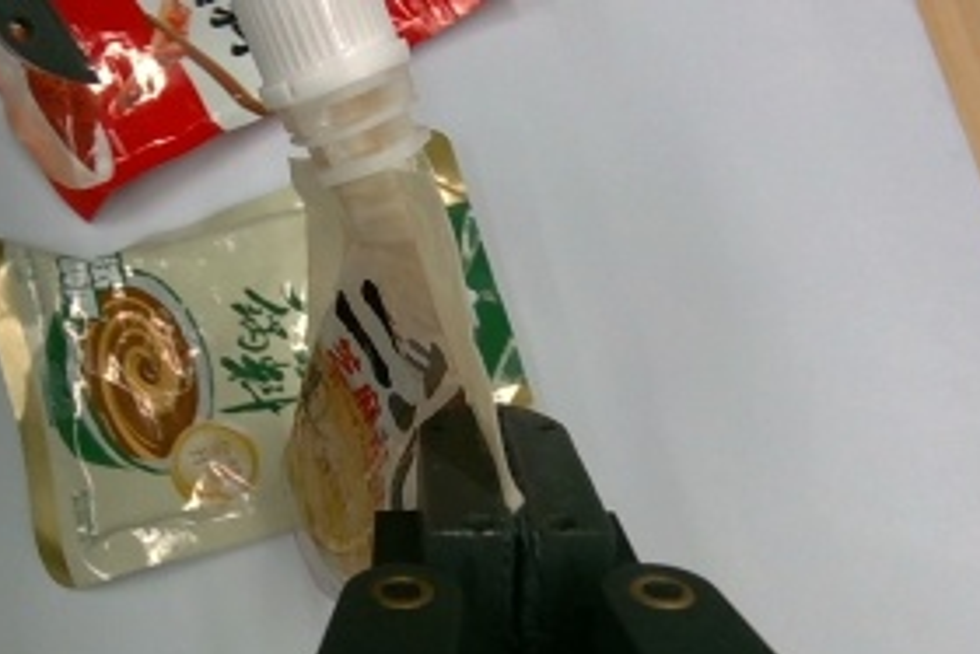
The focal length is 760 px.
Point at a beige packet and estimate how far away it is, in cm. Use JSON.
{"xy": [148, 337], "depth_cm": 25.8}
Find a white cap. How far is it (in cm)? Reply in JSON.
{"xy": [309, 61], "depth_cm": 8.5}
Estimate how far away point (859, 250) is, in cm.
34.9
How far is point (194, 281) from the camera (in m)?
0.266
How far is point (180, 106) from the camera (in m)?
0.285
